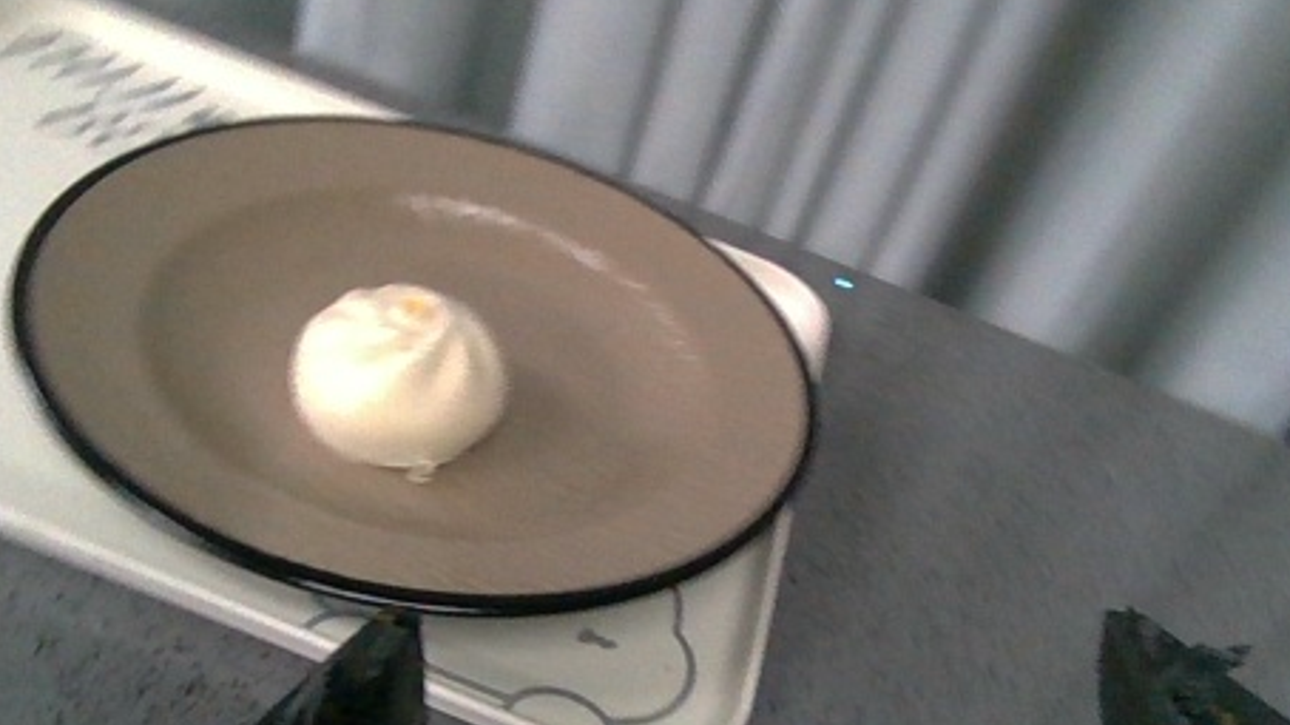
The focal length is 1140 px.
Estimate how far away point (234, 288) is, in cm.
34.5
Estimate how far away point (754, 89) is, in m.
0.494
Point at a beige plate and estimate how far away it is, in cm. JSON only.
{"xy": [646, 447], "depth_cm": 35.4}
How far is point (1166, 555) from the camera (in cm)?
45.9
